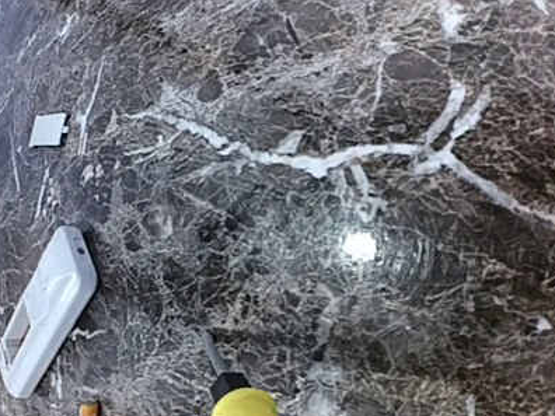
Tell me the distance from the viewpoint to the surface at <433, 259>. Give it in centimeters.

About 13.7 centimeters from the camera.

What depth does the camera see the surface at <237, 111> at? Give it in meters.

It's roughly 0.201 meters from the lens.

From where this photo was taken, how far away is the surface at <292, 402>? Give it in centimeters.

It's 15.9 centimeters away.

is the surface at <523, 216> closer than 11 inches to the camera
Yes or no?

Yes.

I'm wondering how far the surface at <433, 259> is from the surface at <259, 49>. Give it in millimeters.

~117 millimeters

